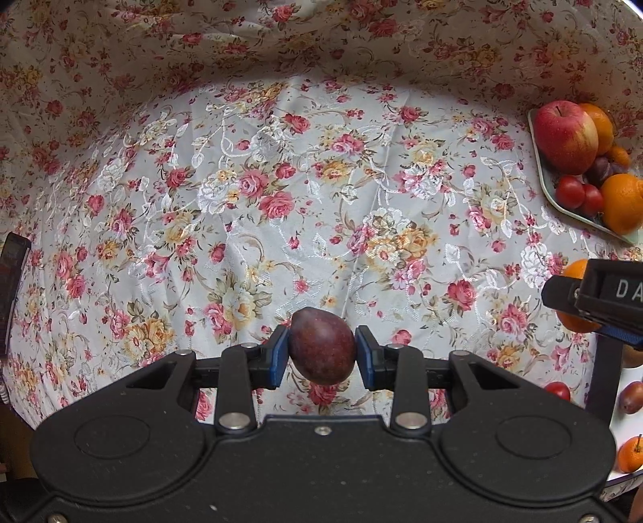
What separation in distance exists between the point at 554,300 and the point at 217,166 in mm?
281

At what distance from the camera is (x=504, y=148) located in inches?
10.17

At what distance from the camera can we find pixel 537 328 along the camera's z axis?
0.676ft

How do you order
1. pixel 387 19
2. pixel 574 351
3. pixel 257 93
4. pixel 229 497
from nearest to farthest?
pixel 229 497, pixel 574 351, pixel 387 19, pixel 257 93

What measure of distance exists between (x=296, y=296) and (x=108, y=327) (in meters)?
0.177

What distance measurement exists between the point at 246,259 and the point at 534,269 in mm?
248

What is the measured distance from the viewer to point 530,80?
235 mm

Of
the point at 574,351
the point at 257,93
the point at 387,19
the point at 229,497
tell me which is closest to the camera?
the point at 229,497

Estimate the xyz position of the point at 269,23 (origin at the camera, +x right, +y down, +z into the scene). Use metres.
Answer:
(-0.057, -0.246, 0.234)

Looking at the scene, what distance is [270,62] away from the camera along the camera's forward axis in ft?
0.971

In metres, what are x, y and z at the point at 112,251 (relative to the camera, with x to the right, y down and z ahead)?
(-0.204, -0.010, 0.237)

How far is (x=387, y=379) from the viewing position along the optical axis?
10.0cm

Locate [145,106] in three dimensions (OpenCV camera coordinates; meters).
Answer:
(-0.229, -0.200, 0.297)

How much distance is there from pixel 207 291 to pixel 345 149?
0.557ft

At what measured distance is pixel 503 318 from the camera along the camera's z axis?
211 mm

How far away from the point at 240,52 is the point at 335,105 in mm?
132

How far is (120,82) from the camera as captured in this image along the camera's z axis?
0.274m

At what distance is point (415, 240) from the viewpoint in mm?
232

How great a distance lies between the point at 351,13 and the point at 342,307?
282 millimetres

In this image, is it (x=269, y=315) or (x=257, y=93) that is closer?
(x=269, y=315)

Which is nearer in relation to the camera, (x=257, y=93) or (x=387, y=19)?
(x=387, y=19)

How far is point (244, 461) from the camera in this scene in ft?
0.155
